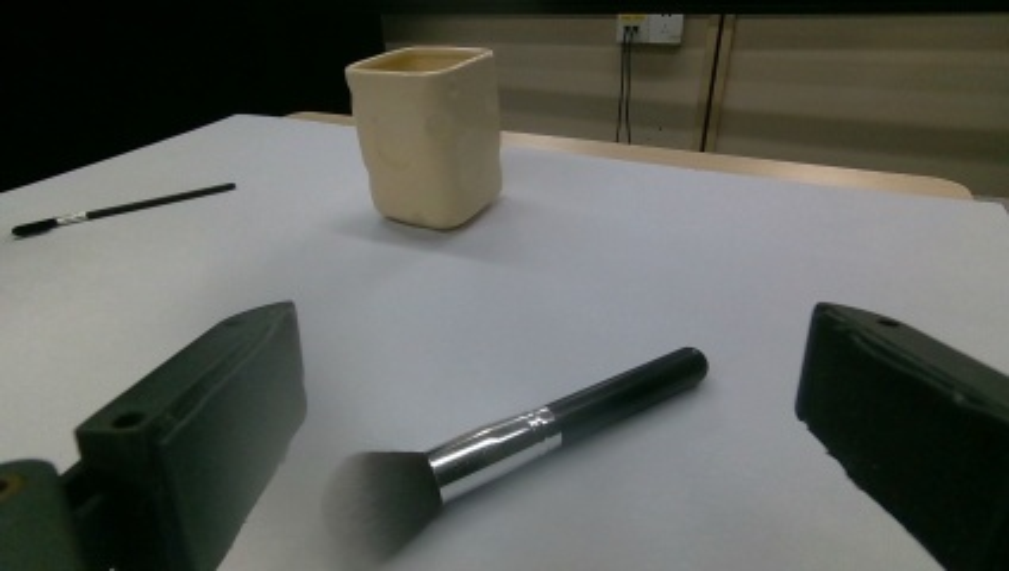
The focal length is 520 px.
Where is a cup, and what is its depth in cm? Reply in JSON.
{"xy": [422, 89], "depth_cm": 30.7}
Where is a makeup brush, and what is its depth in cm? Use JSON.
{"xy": [391, 493], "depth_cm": 16.9}
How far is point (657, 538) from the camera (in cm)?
17.4
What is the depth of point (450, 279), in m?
0.317
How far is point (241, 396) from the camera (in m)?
0.069
